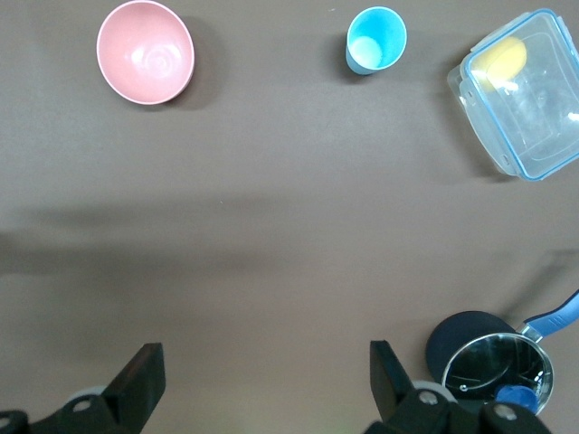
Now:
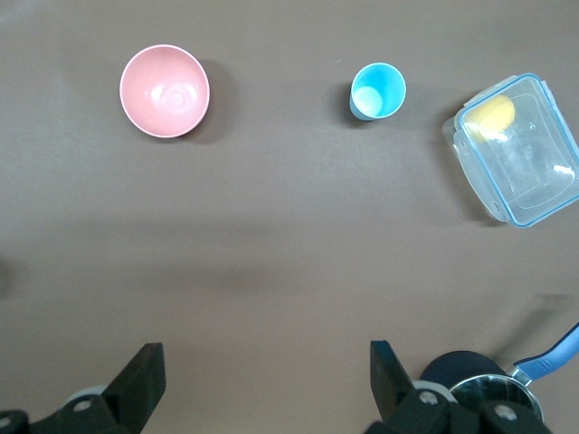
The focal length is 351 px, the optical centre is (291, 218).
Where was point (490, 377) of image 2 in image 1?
[500, 336]
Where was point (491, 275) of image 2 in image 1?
[500, 233]
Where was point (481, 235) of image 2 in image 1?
[490, 192]
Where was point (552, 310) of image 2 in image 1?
[563, 266]
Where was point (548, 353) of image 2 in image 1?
[560, 309]
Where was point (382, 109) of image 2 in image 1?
[381, 61]
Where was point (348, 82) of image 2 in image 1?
[344, 32]
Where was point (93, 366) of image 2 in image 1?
[99, 344]
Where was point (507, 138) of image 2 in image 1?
[517, 86]
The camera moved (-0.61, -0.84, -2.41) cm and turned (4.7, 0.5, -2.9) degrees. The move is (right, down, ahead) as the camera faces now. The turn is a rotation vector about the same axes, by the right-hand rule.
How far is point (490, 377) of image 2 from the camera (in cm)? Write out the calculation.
Same point in image 1: (500, 336)
Lens distortion: small
Corrected for the turn = (500, 336) rotated by (-4.7, -0.5, 2.9) degrees = (496, 379)
Disparity in x = 496 − 490 = 6 px, too small to triangulate
Depth ≈ 53.2 cm
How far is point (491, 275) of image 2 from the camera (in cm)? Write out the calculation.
Same point in image 1: (500, 233)
Lens distortion: small
Corrected for the turn = (500, 233) rotated by (-4.7, -0.5, 2.9) degrees = (496, 272)
Disparity in x = 496 − 491 = 5 px, too small to triangulate
Depth ≈ 59.7 cm
